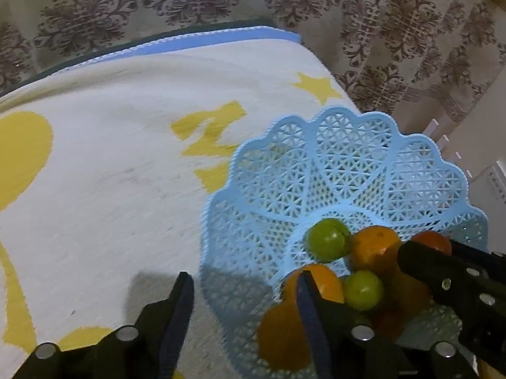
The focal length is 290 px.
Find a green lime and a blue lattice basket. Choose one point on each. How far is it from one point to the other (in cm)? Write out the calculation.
Green lime: at (329, 239), depth ≈ 18.2 cm
Blue lattice basket: at (347, 166), depth ≈ 21.8 cm
Difference in the image plane ≈ 6.0 cm
Depth difference = 21.8 - 18.2 = 3.6 cm
Straight-line distance = √(difference in the image plane² + depth difference²) = √(6.0² + 3.6²) = 7.0 cm
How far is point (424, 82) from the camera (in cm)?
62.4
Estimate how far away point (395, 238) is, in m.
0.177
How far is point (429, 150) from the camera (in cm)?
19.3
